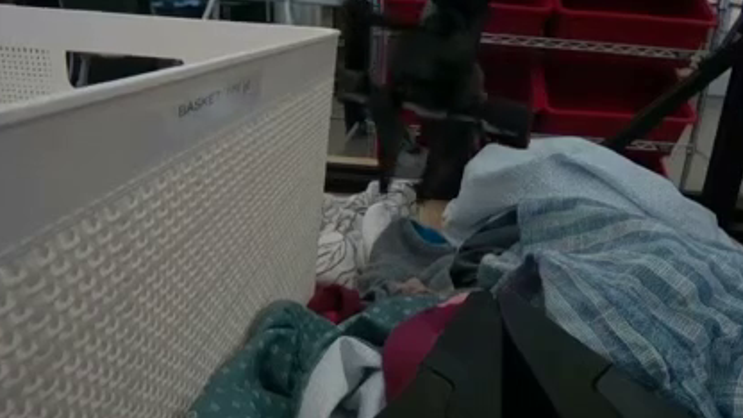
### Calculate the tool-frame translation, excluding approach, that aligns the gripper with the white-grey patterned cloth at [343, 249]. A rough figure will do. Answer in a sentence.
Aligning the claw with the white-grey patterned cloth at [343, 249] in the gripper frame takes 4 inches to the left and 5 inches down.

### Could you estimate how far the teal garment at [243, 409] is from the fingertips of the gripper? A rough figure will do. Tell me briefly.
About 5 inches from the teal garment at [243, 409].

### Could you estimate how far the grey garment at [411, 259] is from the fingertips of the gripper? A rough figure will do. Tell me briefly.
About 13 inches from the grey garment at [411, 259].

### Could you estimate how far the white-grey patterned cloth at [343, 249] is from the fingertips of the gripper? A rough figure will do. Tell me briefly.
About 14 inches from the white-grey patterned cloth at [343, 249].

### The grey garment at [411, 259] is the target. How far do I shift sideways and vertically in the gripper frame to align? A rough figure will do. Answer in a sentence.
The in-plane displacement from the gripper axis to the grey garment at [411, 259] amounts to 2 inches to the left and 5 inches down.

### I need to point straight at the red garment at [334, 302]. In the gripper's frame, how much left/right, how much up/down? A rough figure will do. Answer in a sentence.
The alignment correction needed for the red garment at [334, 302] in the tool frame is 3 inches to the left and 5 inches down.

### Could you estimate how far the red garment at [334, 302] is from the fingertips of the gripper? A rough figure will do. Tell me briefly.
About 12 inches from the red garment at [334, 302].

